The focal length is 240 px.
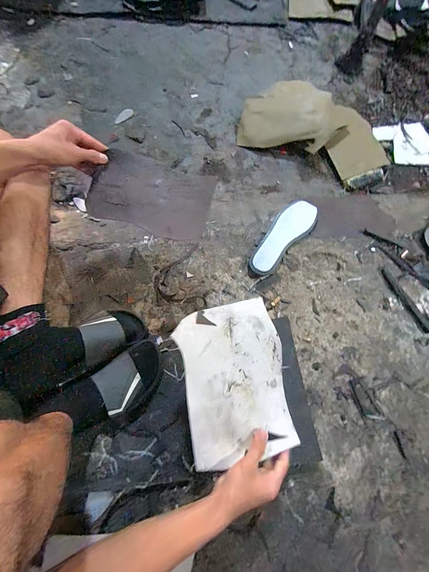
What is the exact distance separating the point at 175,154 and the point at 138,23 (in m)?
0.59

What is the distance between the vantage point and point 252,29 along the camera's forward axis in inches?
35.37

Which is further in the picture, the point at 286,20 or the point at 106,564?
the point at 286,20

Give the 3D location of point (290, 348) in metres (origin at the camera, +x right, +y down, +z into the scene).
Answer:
(0.181, 0.148, 0.561)

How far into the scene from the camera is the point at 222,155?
0.76m

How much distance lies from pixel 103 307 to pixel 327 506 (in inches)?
24.92

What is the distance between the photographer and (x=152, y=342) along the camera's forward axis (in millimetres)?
538

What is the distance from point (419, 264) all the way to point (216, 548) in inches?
32.27

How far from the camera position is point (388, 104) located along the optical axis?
2.694 feet

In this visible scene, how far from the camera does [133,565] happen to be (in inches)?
11.97

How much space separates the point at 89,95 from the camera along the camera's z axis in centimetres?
81.6

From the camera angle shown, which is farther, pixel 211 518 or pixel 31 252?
pixel 31 252

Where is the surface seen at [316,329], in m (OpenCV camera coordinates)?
(0.247, 0.104, 0.570)

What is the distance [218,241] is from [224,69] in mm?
705

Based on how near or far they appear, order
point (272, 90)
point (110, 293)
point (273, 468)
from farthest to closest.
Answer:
1. point (272, 90)
2. point (110, 293)
3. point (273, 468)

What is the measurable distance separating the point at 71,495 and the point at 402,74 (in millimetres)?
1526

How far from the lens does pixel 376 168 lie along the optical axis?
744mm

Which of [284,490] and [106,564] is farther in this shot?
[284,490]

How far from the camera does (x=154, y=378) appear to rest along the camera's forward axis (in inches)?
20.26

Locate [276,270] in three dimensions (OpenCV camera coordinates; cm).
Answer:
(15.7, -3.8, 60.2)

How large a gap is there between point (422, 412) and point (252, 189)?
2.282 ft

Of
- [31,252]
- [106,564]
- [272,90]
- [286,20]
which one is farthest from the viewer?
[286,20]

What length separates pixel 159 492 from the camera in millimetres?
465
